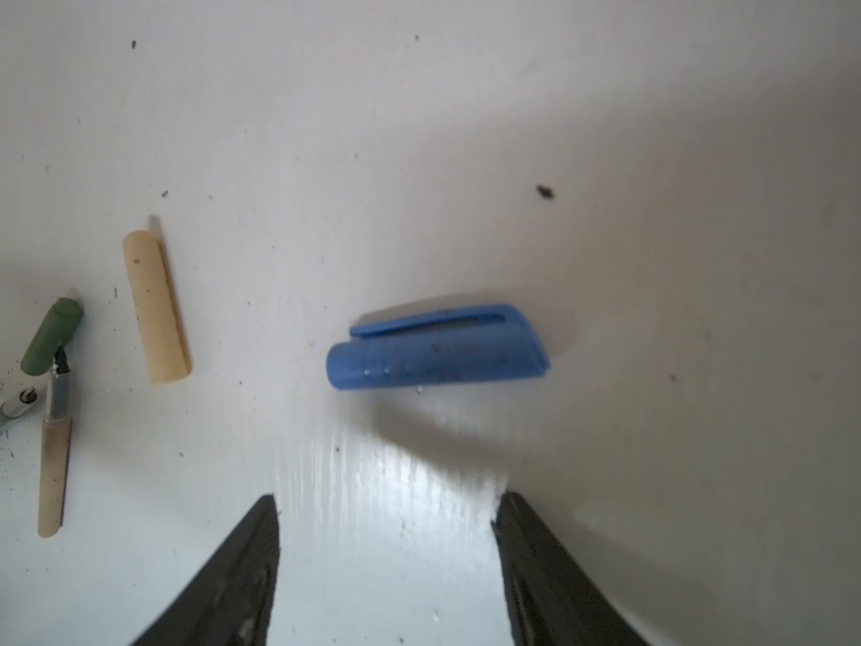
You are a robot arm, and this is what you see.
- Which way is the tan pen from the fingertips, left or right, and how far? Roughly is fine.
- Left by 18 cm.
- How much approach distance remains between the fingertips and the green cap at (60, 323)? Roughly is fine.
- 10 cm.
- how much left or right till im lined up with the green cap at (60, 323)
Roughly is fine.
- Left by 16 cm.
- how far do I still have to push forward to be even with the tan pen
Roughly is fine.
- 9 cm.
- Can you tell me the distance from the gripper's fingers to the blue cap at (470, 344)? Roughly is fine.
- 5 cm.
